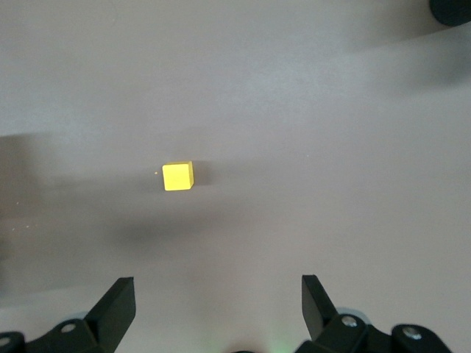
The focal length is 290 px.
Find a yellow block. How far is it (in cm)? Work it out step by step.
Location: (177, 173)
Opposite edges: (163, 177), (193, 174)
Span in the image = √((193 - 163)² + (177 - 174)²) = 30 px
Actual span ≈ 5.5 cm
Depth = focal length × actual span / span in the image = 290 × 5.5 / 30 = 53.2 cm
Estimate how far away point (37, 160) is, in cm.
59.0
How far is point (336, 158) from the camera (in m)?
0.569
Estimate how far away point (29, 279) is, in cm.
64.8
